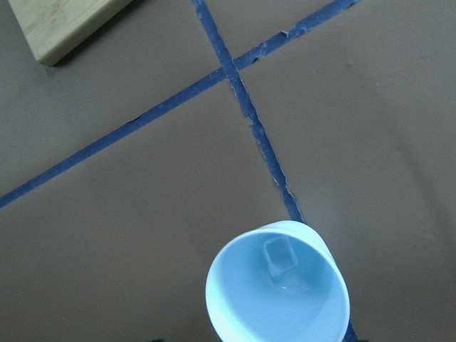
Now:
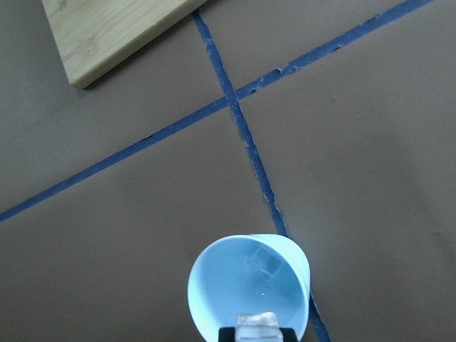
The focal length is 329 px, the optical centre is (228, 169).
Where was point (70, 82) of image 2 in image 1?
[37, 58]
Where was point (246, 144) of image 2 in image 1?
[251, 122]
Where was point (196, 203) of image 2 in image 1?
[197, 191]
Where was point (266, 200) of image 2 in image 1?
[277, 184]
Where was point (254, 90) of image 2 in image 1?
[256, 59]
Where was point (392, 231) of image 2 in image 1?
[419, 210]
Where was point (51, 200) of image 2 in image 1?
[31, 195]
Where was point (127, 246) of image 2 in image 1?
[123, 242]
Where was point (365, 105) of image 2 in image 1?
[387, 71]
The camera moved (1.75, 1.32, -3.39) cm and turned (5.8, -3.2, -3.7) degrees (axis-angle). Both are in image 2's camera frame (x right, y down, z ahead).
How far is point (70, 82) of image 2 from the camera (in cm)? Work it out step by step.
Match in image 1: (37, 58)
Lens distortion: small
Corrected for the turn = (37, 58) rotated by (-5.8, 3.2, 3.7) degrees = (72, 86)
Parallax in y = 86 − 82 = 4 px, too small to triangulate
Depth by eye ≈ 35.2 cm
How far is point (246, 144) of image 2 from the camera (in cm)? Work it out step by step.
Match in image 1: (251, 122)
Lens distortion: small
Corrected for the turn = (251, 122) rotated by (-5.8, 3.2, 3.7) degrees = (271, 158)
Parallax in x = 271 − 246 = 25 px
Pixels from centre = 271 − 228 = 43 px
Depth = (focal length × move right − pixels from centre × move ahead) / parallax = (329 × 1.75 − 43 × (-3.39)) / 25 = (575.75 − (-145.77)) / 25 = 721.52 / 25 = 28.9 cm
